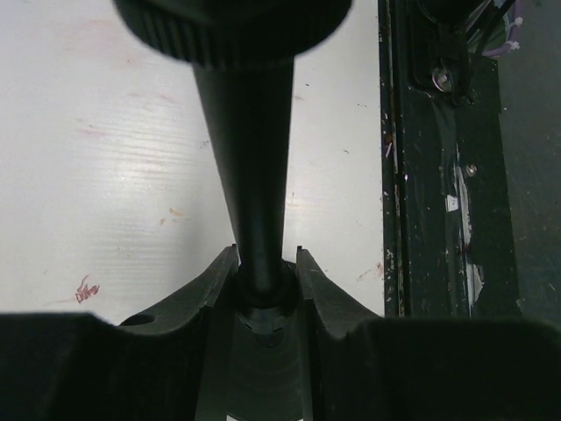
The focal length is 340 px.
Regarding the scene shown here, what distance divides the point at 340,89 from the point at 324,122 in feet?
0.128

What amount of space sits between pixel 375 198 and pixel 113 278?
224 millimetres

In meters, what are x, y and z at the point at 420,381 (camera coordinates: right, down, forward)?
(0.012, 0.015, 0.030)

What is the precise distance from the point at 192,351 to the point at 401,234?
0.283 metres

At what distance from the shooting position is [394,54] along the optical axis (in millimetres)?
355

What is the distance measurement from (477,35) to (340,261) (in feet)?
0.995

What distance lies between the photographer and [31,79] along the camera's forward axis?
0.819 feet

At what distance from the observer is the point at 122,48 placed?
27.3 cm

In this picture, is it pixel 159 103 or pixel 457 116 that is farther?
pixel 457 116

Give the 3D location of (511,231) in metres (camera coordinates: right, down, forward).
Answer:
(0.234, 0.018, 0.348)

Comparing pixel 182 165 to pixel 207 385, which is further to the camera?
pixel 182 165

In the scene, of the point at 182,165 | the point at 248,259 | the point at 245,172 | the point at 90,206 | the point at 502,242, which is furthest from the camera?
the point at 502,242

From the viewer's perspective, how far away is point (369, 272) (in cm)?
29.8

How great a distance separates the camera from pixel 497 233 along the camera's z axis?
34.3 cm

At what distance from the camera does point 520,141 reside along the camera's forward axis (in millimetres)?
373

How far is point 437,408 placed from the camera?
2.9 centimetres

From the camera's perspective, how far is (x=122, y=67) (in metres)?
0.270

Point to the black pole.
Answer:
(251, 158)
